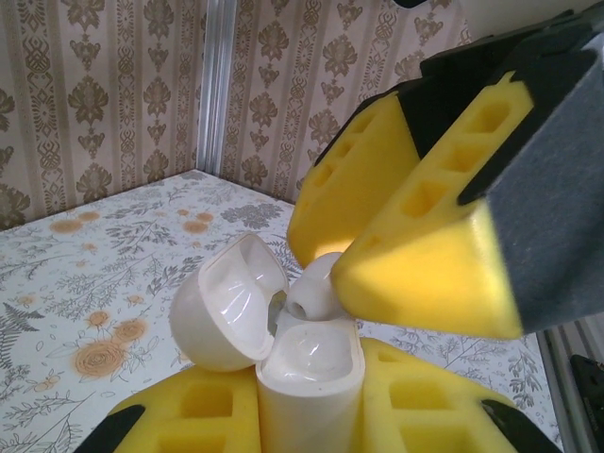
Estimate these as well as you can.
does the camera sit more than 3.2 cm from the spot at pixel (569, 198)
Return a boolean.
True
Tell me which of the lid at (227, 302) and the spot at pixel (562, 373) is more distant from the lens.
The spot at pixel (562, 373)
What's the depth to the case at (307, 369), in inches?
2.7 in
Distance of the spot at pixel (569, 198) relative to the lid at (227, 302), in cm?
7.0 cm
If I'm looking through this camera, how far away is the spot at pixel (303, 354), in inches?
2.9 in
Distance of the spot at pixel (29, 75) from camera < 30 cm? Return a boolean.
False
